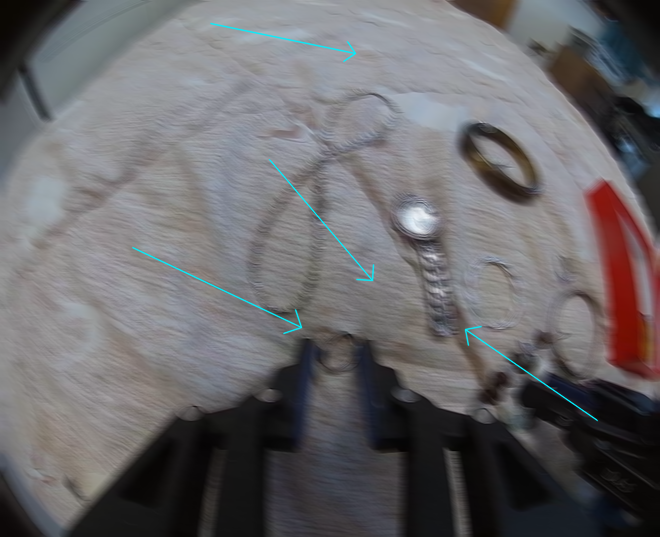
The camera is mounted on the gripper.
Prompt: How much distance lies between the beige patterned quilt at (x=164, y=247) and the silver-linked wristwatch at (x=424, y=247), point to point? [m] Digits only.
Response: 0.125

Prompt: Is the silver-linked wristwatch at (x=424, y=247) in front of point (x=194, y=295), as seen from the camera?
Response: no

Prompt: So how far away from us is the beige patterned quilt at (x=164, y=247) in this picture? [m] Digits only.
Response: 0.099

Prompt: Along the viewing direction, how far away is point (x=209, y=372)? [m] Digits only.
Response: 0.088

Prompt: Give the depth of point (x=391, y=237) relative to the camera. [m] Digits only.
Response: 0.116

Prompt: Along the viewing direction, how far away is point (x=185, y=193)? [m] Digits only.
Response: 0.108

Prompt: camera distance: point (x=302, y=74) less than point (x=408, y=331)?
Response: no

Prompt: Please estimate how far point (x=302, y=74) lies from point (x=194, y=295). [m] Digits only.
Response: 0.192

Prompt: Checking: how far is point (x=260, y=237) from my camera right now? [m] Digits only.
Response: 0.107

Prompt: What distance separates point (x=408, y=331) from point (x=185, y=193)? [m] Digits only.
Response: 0.127

